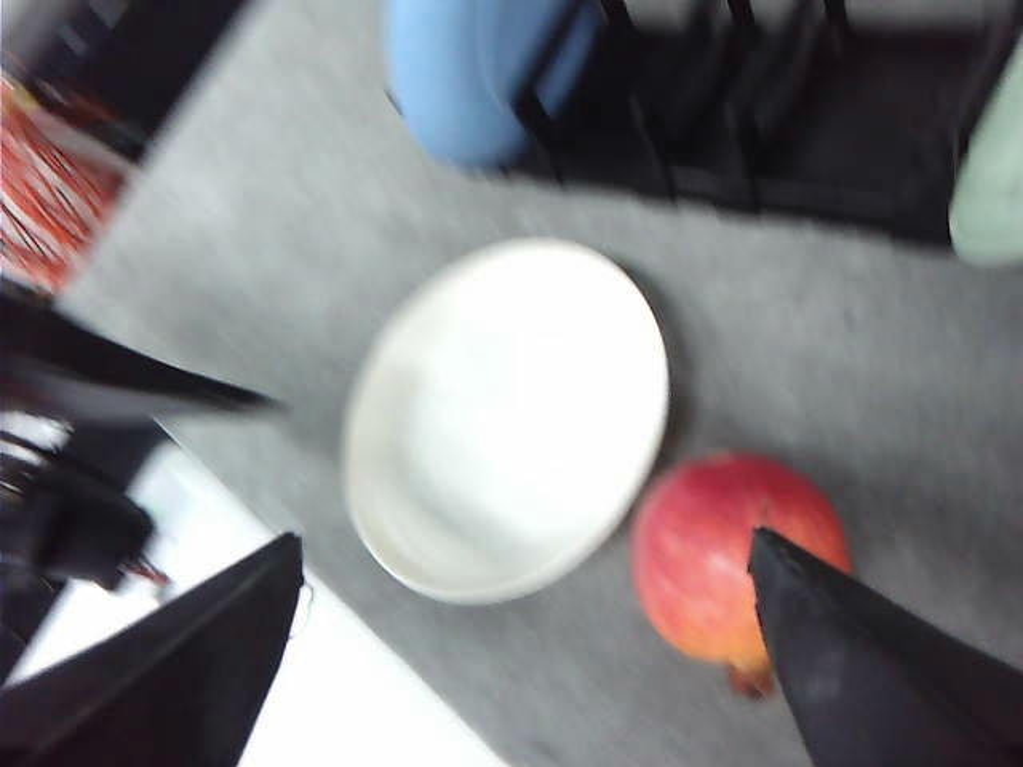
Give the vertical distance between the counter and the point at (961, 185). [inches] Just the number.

1.2

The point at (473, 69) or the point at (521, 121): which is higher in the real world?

point at (473, 69)

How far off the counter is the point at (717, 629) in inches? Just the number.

2.4

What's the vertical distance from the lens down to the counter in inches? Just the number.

12.6

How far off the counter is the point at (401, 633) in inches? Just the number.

0.0

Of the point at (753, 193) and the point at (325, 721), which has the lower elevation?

point at (325, 721)

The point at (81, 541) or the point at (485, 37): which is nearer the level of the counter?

point at (81, 541)

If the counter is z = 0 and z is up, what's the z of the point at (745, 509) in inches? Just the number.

2.6

